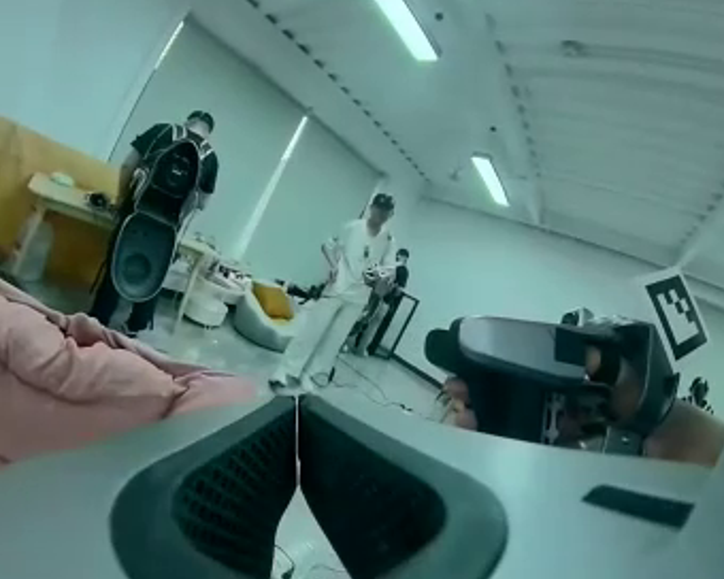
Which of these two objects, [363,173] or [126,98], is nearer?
[126,98]

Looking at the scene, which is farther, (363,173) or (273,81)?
(363,173)

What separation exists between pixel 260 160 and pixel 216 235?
96.8cm

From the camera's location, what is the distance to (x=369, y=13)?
2010mm

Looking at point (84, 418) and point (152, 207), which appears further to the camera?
point (152, 207)

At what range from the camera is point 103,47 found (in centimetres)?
151.4

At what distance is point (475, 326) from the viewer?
0.679ft

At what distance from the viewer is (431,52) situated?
1.812m

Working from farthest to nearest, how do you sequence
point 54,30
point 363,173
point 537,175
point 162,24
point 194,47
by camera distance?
point 363,173 → point 537,175 → point 194,47 → point 162,24 → point 54,30

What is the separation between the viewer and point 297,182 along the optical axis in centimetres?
371.1

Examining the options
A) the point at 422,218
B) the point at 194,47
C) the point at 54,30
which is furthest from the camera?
the point at 422,218

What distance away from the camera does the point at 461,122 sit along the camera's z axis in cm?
318.8

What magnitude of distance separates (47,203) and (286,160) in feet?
8.553

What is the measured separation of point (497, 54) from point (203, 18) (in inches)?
97.51

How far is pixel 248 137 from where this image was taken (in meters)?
2.965

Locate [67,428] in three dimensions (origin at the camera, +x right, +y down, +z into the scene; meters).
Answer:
(-0.404, 0.221, 0.334)

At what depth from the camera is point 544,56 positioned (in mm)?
1842

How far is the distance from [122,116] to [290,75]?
1810mm

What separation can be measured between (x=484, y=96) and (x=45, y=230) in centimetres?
372.4

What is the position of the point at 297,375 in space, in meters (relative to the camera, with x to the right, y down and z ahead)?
(-0.525, 0.734, 2.661)

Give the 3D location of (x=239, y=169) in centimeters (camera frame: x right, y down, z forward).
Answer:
(-126.7, -126.2, 305.5)

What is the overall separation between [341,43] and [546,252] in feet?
12.340

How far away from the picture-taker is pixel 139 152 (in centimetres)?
136.9
